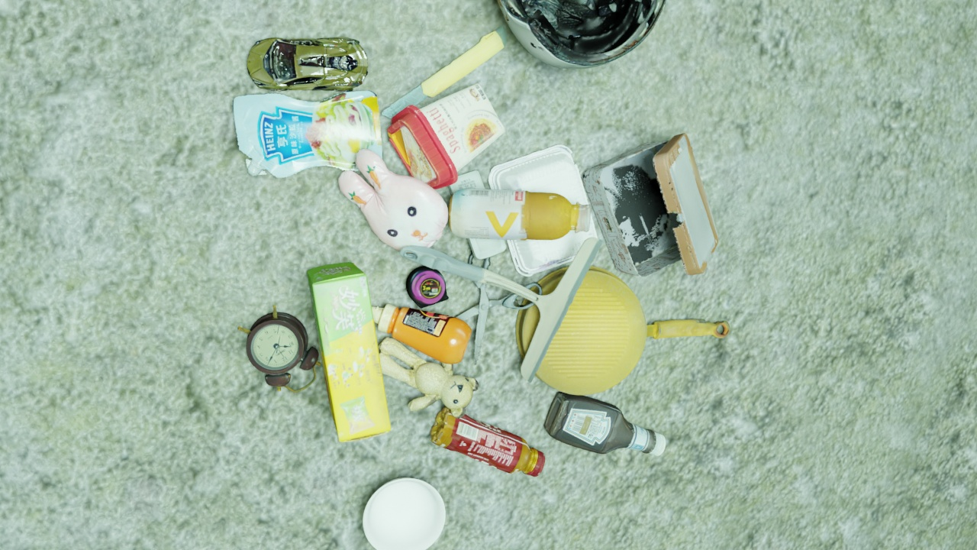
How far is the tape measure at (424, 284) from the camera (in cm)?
100.7
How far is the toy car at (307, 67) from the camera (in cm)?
93.3
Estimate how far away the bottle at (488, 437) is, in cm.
104.9
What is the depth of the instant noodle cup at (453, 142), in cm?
95.7
